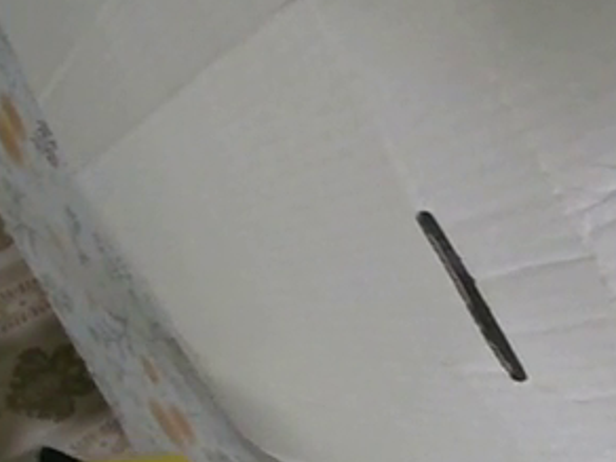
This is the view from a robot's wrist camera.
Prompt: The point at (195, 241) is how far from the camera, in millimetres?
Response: 261 mm

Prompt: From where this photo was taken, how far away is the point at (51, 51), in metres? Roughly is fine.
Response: 0.27 m

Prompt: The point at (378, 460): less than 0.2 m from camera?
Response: No

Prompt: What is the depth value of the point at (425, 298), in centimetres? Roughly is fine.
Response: 17 cm

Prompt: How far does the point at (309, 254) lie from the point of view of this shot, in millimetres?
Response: 200 mm

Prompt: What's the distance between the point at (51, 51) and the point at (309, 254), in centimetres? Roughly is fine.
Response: 12 cm

